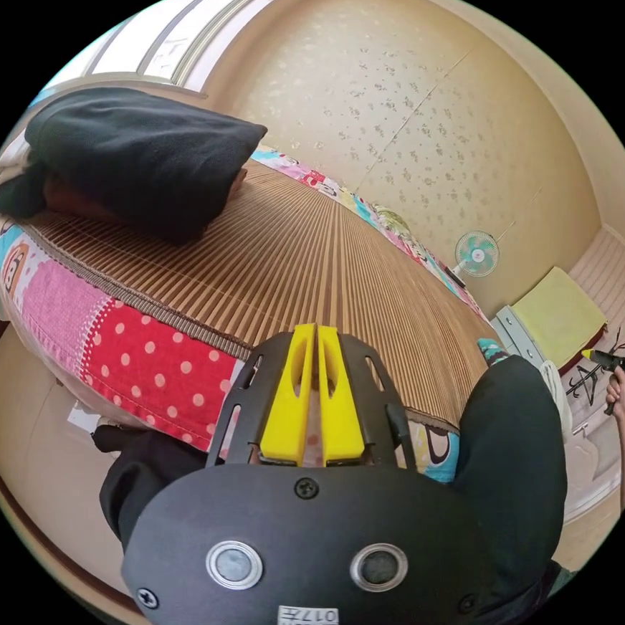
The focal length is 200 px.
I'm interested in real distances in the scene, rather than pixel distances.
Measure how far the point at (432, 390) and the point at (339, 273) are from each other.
29.4 centimetres or so.
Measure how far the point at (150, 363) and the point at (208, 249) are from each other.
18.1 centimetres or so.
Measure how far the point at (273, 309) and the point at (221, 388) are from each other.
11.8 centimetres or so.
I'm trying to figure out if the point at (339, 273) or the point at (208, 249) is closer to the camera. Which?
The point at (208, 249).
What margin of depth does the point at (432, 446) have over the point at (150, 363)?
About 9.7 centimetres further away.
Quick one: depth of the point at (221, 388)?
Approximately 16.1 centimetres.
